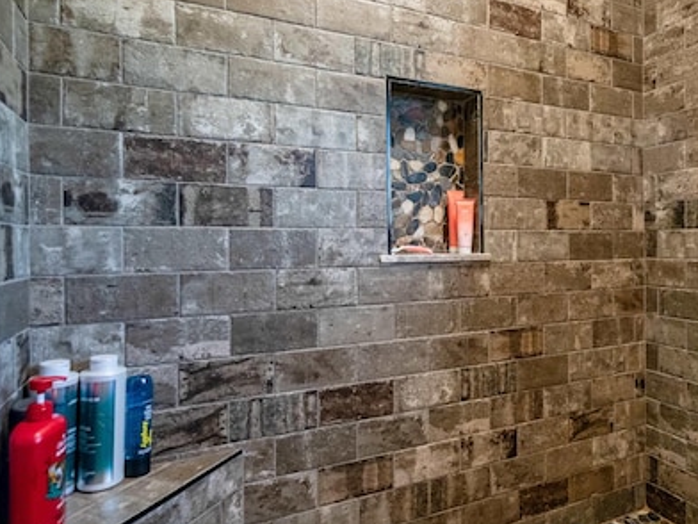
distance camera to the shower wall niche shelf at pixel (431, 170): 1284 millimeters
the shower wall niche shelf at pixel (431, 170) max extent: 419 millimeters
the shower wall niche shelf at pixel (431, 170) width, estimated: 222 millimeters
